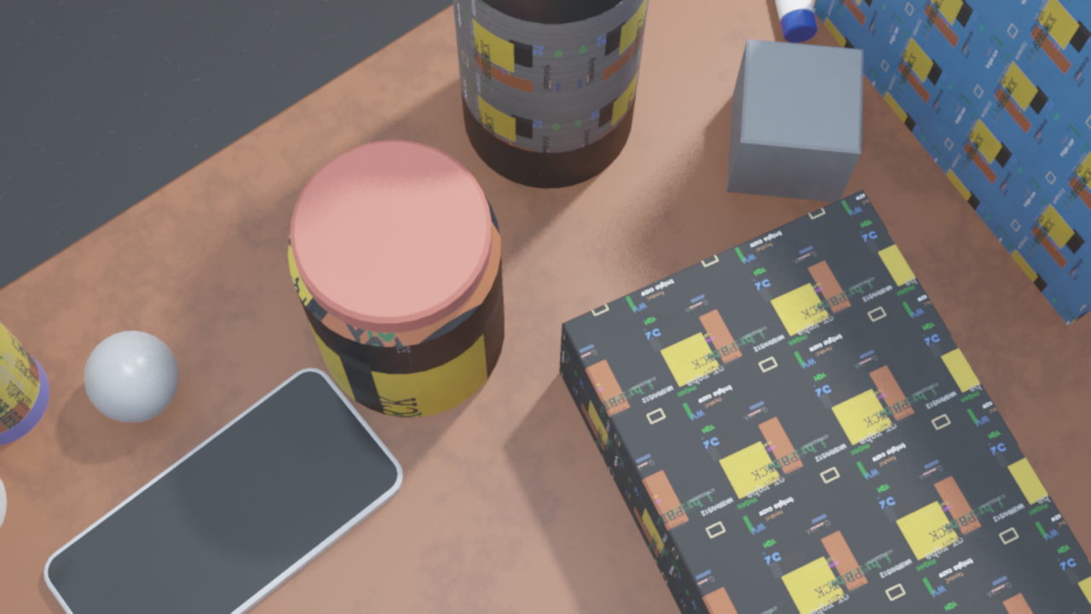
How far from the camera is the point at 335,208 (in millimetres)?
610

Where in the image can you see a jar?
(400,276)

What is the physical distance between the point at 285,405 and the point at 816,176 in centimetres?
27.9

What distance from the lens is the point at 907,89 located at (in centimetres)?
74.7

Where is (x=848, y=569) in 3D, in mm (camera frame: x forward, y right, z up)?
(616, 126, -109)

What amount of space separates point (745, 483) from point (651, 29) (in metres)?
0.275

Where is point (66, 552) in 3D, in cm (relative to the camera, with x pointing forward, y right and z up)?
(67.6, -21.9, -11.2)

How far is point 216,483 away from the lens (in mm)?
688

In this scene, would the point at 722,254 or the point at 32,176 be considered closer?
the point at 722,254

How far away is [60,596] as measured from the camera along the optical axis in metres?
0.669

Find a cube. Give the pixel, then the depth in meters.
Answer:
(795, 120), 0.705 meters

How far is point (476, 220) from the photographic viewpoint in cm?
60.9

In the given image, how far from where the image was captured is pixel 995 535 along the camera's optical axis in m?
0.621

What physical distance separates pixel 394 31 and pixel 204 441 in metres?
0.873

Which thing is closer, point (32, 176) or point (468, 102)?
point (468, 102)

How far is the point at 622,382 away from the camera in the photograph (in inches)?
25.37

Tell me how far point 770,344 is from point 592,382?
0.080m

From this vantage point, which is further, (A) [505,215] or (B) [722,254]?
(A) [505,215]

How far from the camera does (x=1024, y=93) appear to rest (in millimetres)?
657
